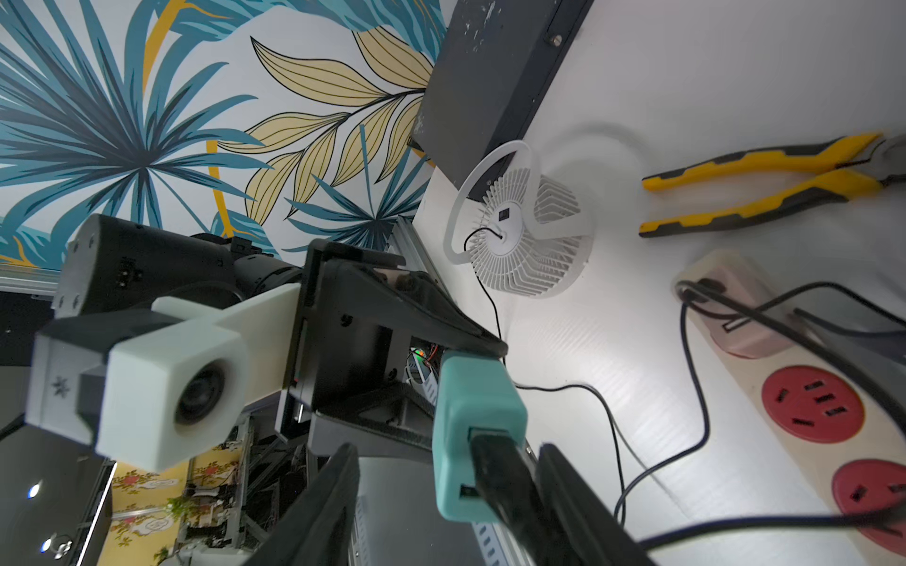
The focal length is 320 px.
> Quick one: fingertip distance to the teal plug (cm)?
1.8cm
